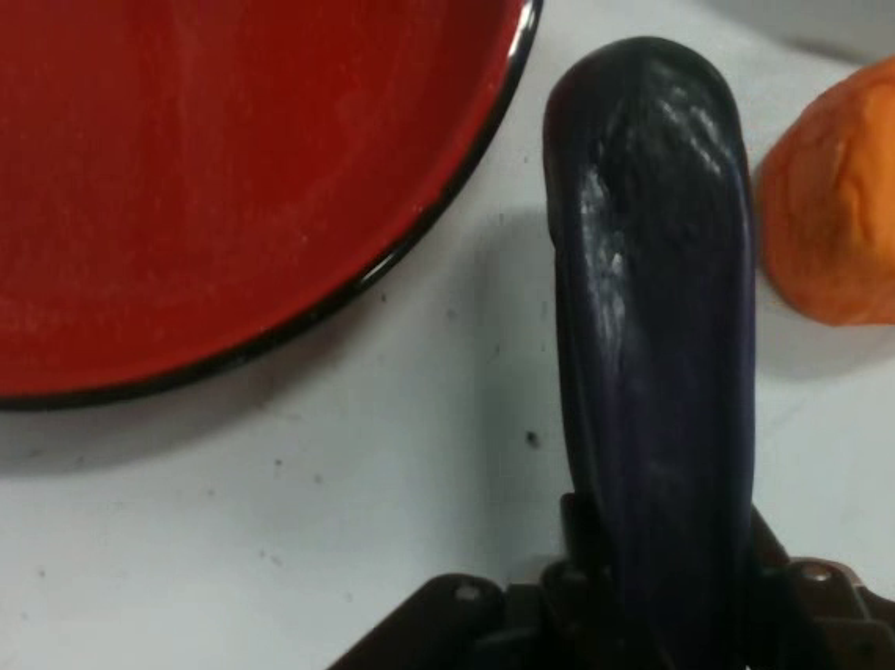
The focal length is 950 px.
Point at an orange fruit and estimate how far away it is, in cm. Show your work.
Position in the image: (891, 184)
Endpoints: (878, 61), (878, 324)
Span in pixels = 324 - 61 = 263 px
True span ≈ 5.9 cm
Distance from the camera = focal length · true span / span in pixels = 950 · 5.9 / 263 = 21.3 cm
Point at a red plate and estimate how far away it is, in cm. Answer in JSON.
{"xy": [201, 189], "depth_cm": 24.6}
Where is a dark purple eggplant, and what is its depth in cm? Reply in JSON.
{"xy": [655, 361], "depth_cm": 15.0}
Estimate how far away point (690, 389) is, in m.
0.152
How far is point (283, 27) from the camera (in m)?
0.250
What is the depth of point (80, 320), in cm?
23.7
